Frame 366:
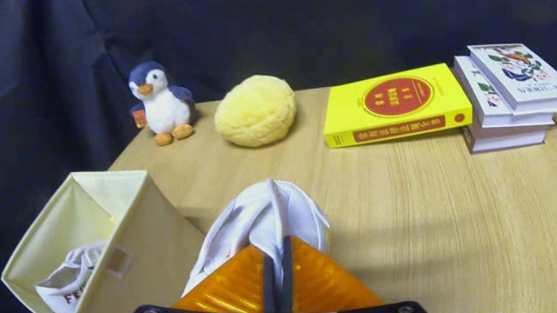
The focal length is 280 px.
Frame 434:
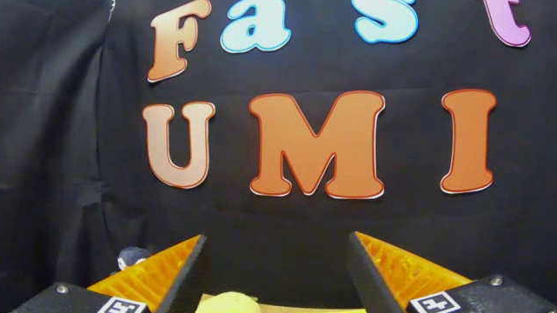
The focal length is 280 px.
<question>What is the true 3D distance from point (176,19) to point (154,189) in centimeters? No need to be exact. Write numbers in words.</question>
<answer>seventy-one centimetres</answer>
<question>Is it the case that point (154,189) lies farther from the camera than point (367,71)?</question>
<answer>yes</answer>
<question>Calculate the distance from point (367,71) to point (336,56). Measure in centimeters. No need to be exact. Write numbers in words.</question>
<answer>ten centimetres</answer>
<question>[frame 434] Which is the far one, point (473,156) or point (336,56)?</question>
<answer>point (336,56)</answer>
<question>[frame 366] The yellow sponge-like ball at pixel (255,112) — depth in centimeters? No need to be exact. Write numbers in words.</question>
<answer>fifty-three centimetres</answer>
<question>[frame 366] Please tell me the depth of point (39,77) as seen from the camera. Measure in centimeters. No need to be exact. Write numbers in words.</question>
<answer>seventy-two centimetres</answer>
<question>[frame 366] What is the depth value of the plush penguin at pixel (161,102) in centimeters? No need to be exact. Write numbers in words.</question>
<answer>sixty-four centimetres</answer>
